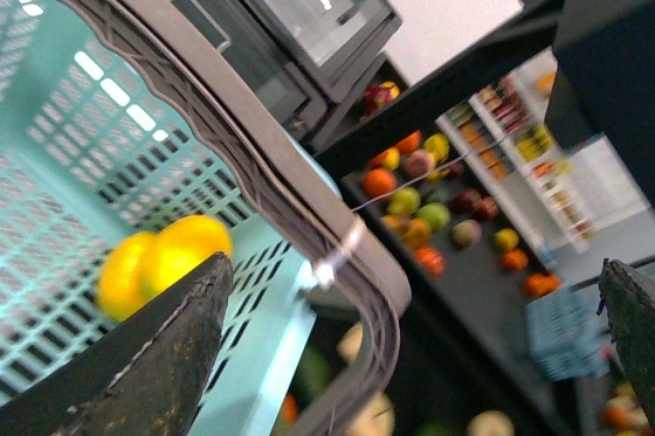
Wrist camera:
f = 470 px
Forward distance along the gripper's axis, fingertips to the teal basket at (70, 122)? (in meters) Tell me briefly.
The teal basket at (70, 122): 0.280 m.
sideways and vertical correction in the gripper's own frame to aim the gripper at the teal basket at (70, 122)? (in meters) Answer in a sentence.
Move the gripper 0.262 m to the left and 0.087 m down.
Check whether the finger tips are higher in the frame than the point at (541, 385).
Yes.
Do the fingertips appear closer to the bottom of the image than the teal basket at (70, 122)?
Yes.
